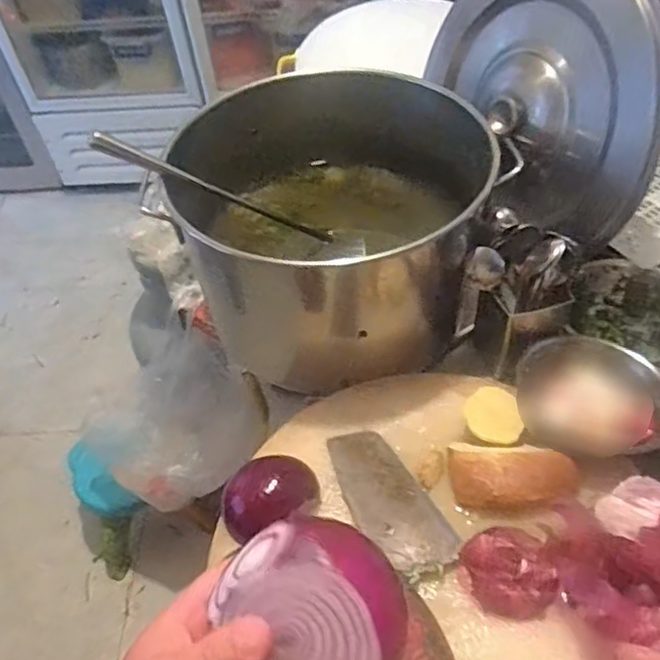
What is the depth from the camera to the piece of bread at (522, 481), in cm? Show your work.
Edges: (448, 476), (580, 481)
Real size across the view ~ 12.0 cm
Size in the image = sqrt((580 - 448)**2 + (481 - 476)**2) = 132 px
Focal length ~ 620 px
Depth = focal length * real size / size in the image = 620 * 12.0 / 132 = 56.4 cm
